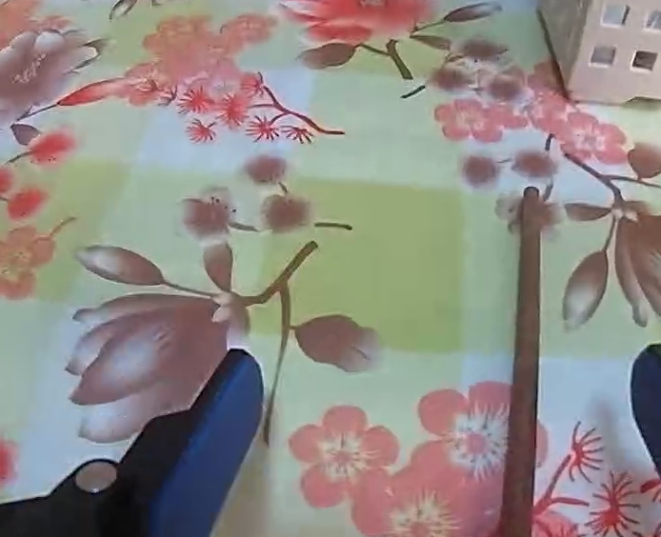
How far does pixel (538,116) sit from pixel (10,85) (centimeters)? I get 23.1 cm.
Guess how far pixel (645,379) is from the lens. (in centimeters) Pixel (645,379) sits about 10.4 cm away.
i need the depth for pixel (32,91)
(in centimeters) Close to 22.8 cm.
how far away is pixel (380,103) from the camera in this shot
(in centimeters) Maybe 20.8 cm.
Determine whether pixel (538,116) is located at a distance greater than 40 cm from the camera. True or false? false
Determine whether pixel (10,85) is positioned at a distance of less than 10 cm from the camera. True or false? false
